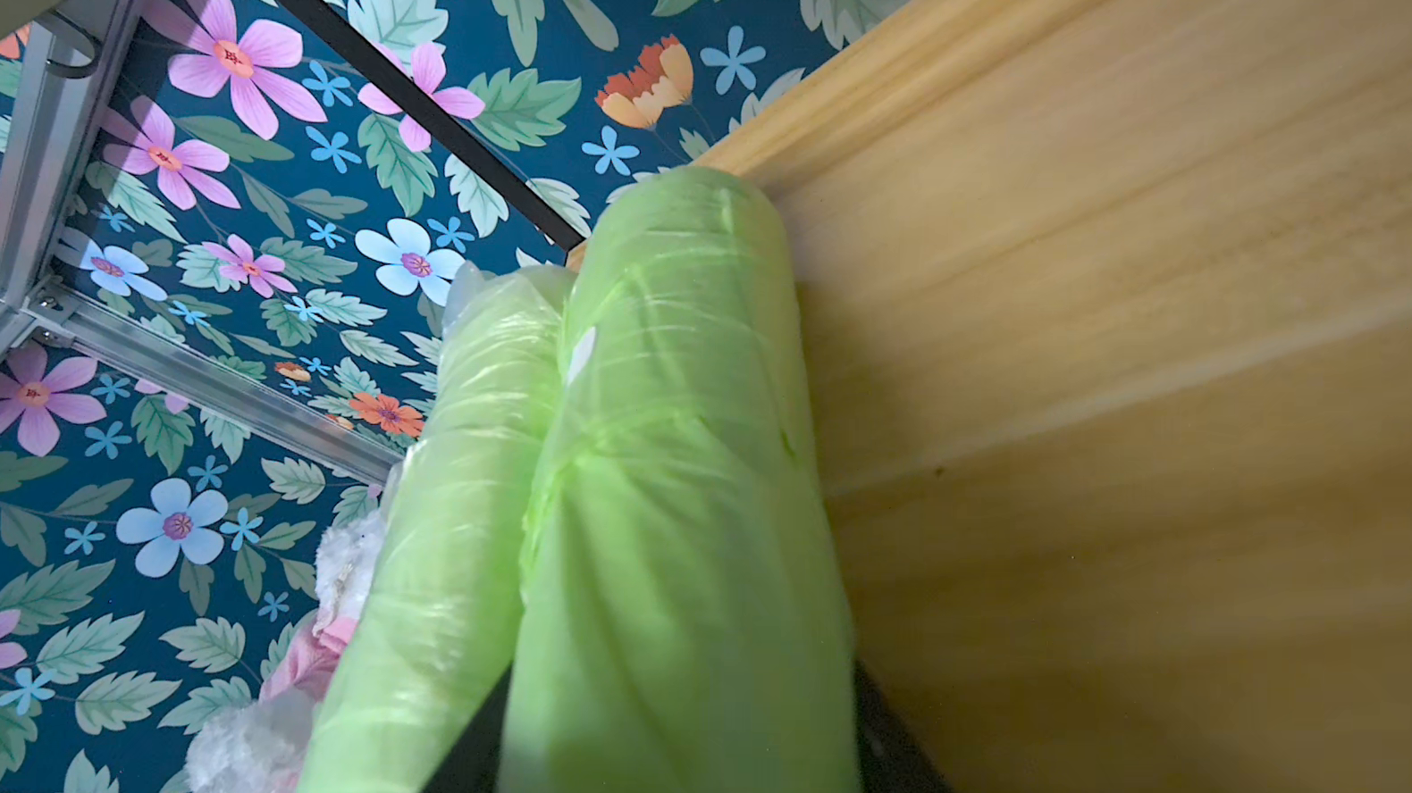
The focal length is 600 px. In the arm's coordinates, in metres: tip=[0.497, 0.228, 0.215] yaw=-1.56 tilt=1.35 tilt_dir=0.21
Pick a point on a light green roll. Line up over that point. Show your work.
Light green roll: pixel (426, 658)
Where the gripper would land: (669, 681)
Gap right in the picture: about -0.042 m
Gap up in the picture: about 0.007 m
Picture right, in the arm's axes = (cos(yaw), sin(yaw)) = (cos(-1.56), sin(-1.56)) = (0.011, -1.000)
Picture up, in the arm's axes = (-sin(yaw), cos(yaw)) = (1.000, 0.011)
Move = gap right * picture right + gap up * picture up = -0.042 * (0.011, -1.000) + 0.007 * (1.000, 0.011) = (0.007, 0.042) m
Goal = tip + move = (0.497, 0.228) + (0.007, 0.042) = (0.504, 0.270) m
Length of the move = sqrt(0.007^2 + 0.042^2) = 0.043 m
Already lined up (within 0.02 m)? 0.043 >= 0.02, so no
